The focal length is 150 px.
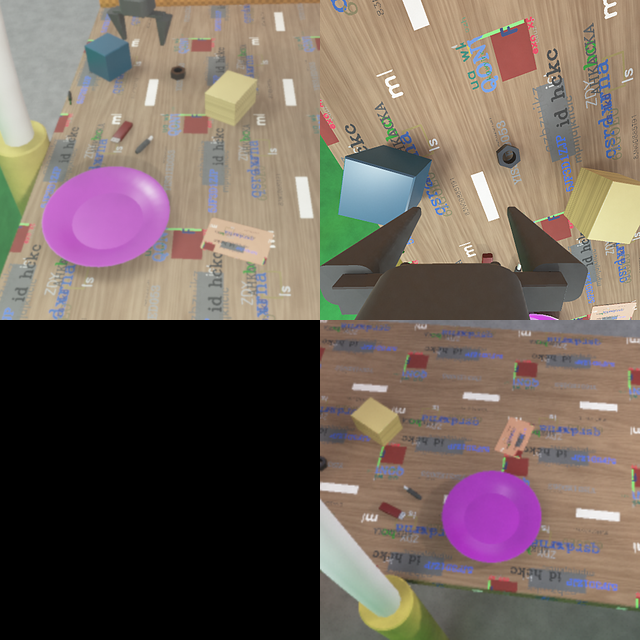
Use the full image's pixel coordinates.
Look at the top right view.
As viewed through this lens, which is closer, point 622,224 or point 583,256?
point 622,224

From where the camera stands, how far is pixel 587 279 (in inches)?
10.18

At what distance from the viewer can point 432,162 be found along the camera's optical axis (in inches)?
7.41

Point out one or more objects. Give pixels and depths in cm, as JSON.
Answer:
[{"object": "card", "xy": [613, 311], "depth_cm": 28.4}, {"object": "block", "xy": [605, 206], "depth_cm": 16.2}, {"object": "nut", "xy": [513, 160], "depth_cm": 18.5}, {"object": "cube", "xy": [381, 184], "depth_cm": 13.1}]

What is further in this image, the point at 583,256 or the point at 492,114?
the point at 583,256

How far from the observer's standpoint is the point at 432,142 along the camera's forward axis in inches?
7.15

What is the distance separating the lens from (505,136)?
0.184 meters

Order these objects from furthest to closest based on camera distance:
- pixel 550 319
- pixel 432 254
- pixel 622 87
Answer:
pixel 550 319 > pixel 432 254 > pixel 622 87

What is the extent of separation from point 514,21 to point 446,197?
21.7 centimetres

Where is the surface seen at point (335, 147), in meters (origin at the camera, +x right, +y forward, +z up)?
(-0.173, 0.177, 0.015)

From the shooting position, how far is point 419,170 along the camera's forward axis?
0.476 ft

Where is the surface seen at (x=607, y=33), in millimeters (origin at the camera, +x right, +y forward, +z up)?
(138, 161, 137)

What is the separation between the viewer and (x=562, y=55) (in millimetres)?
164

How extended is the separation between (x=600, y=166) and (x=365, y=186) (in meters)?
0.275

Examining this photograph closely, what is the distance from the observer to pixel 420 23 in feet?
0.491

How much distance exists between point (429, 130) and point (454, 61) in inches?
3.12

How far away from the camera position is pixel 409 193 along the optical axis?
0.440ft

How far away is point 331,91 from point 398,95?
70mm
